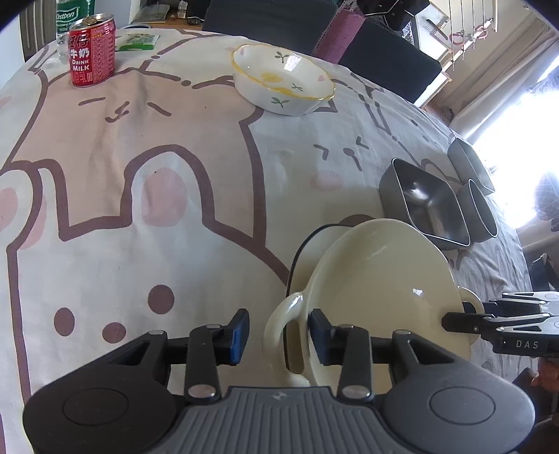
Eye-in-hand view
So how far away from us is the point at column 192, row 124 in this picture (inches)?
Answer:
From where the picture was taken, the point at column 192, row 124 is about 9.7 inches away.
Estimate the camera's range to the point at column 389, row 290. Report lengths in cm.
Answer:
The estimated depth of the point at column 389, row 290 from the camera is 20.1 centimetres.
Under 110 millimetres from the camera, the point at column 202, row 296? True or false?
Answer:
False
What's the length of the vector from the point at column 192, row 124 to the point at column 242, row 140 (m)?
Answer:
Taking depth into account, the point at column 192, row 124 and the point at column 242, row 140 are 0.058 metres apart.
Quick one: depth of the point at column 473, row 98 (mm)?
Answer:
From the lens, the point at column 473, row 98 is about 1875 millimetres away.
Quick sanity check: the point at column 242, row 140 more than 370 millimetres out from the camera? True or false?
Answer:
False
